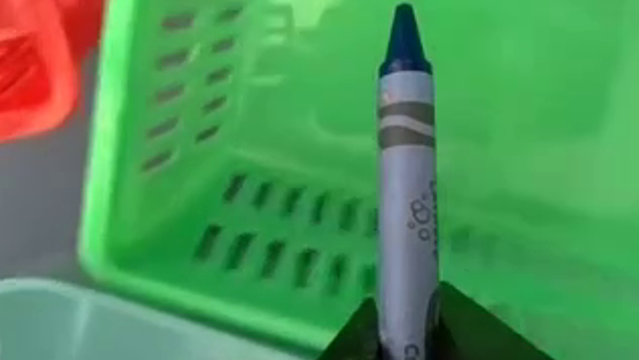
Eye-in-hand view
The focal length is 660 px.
- what depth is the point at (631, 162) at
Give it in millimetres.
= 163
- distance from the point at (223, 92) to the point at (286, 265)? Give it in millimetres.
= 46
- Quick one: depth of the point at (484, 199)? Give it in millimetres.
= 170
- How far is the point at (364, 241) located from the point at (116, 215)? Give it in millimetres.
= 59
- The point at (631, 162) from the point at (484, 199), distance? Give it in millimetres.
= 37
